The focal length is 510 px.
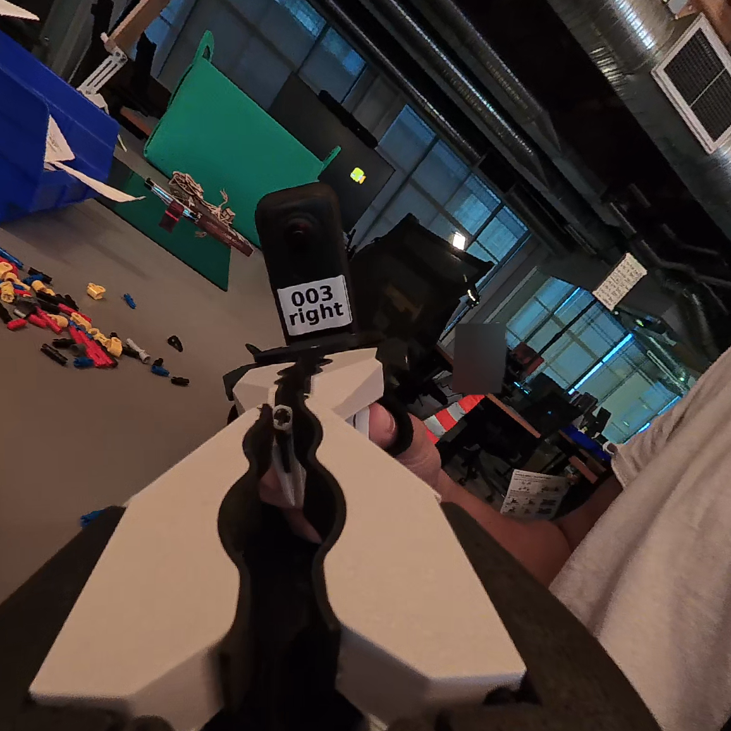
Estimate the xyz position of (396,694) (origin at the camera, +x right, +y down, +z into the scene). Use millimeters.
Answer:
(4, 43, 62)

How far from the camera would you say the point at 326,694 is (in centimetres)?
19.0

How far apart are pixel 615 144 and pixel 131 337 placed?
5840 millimetres

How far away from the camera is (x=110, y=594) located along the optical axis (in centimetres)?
6.7

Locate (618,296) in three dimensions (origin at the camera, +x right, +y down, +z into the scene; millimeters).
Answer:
(1672, -409, 3969)

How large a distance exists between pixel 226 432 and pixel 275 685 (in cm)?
13.4

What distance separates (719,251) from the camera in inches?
211.13

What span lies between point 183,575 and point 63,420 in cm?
22.3

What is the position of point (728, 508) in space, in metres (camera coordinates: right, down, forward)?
(0.181, 0.077, 0.283)

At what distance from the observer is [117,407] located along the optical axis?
297mm

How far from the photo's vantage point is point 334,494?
9.7cm

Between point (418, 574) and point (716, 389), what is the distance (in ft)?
1.23

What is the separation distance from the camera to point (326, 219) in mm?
286

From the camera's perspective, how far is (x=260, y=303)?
0.85 metres

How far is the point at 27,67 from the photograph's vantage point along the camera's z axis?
1.713ft

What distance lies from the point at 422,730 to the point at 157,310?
1.616 ft

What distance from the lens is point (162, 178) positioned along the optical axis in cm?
122.9
